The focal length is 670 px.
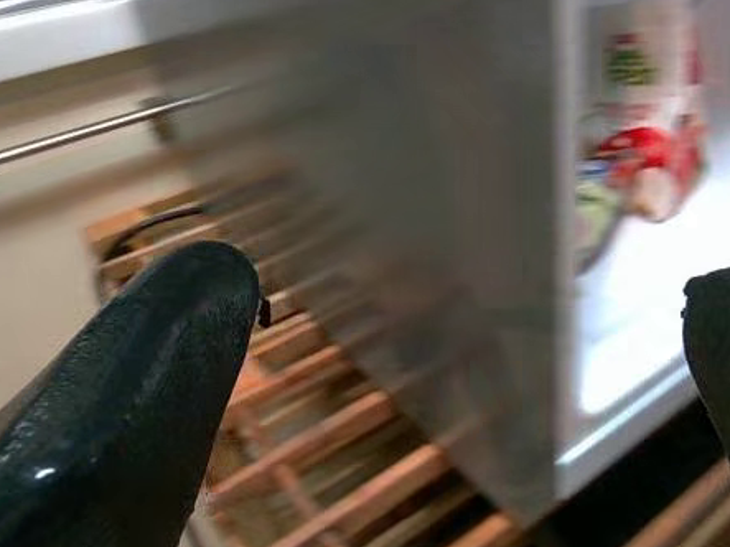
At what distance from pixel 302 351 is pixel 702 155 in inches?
9.71

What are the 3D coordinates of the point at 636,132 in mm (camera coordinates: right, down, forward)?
(140, -72, 328)

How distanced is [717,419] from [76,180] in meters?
0.530

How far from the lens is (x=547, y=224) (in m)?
0.162

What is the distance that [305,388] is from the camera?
0.356 metres

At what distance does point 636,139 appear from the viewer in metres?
0.328

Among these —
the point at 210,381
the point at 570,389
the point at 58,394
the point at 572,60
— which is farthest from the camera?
the point at 570,389

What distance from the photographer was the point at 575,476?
0.744ft

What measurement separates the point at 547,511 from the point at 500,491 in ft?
0.094

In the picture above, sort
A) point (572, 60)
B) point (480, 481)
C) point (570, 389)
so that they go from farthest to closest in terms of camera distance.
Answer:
point (480, 481) > point (570, 389) > point (572, 60)

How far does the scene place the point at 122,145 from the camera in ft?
1.769

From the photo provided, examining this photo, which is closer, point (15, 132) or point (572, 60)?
point (572, 60)

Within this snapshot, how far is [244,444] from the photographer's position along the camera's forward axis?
0.339 m

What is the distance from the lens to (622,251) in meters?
0.298

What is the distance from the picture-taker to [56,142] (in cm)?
50.6

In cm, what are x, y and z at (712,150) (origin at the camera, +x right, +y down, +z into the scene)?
(20.2, -7.1, 36.5)

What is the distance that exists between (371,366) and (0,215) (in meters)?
0.345

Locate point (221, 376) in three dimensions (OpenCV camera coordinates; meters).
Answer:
(-0.019, 0.013, 0.090)

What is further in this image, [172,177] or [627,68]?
[172,177]

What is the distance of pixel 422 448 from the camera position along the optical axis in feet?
0.998

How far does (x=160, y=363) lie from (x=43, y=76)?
0.496 m

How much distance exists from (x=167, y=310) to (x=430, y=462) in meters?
0.233

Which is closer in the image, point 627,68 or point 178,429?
point 178,429
